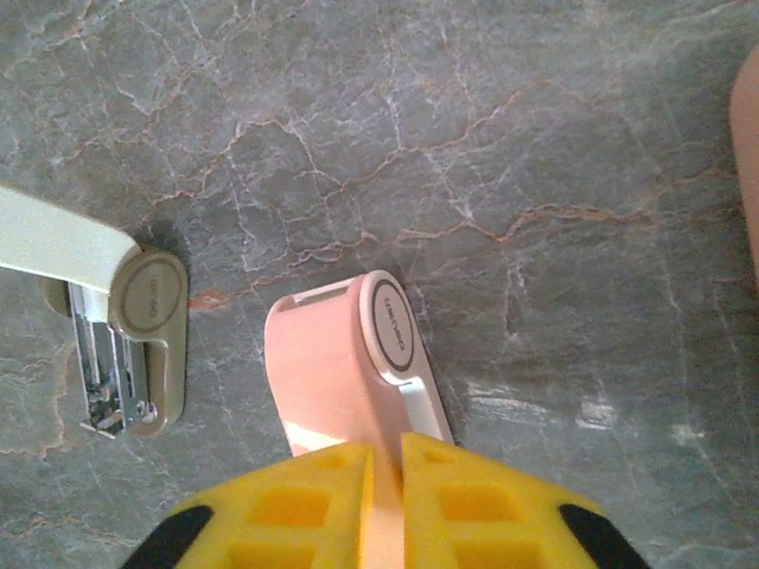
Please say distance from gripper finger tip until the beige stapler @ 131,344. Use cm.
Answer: The beige stapler @ 131,344 is located 8.1 centimeters from the end effector's fingertips.
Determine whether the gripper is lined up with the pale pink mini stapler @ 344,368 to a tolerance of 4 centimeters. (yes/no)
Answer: yes
